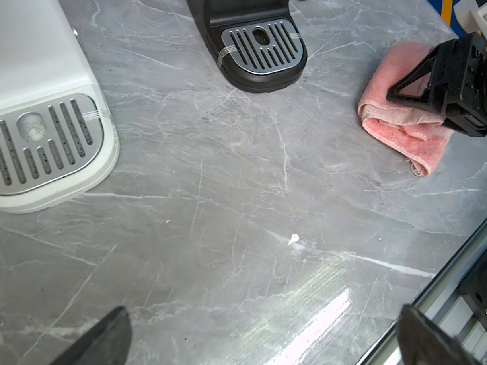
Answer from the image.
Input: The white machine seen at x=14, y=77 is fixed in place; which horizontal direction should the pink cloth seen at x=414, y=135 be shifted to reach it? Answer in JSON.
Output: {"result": "left"}
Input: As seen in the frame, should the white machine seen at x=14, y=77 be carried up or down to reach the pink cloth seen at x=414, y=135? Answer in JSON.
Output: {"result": "down"}
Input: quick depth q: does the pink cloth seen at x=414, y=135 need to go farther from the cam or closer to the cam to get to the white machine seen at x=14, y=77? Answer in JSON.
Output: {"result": "closer"}
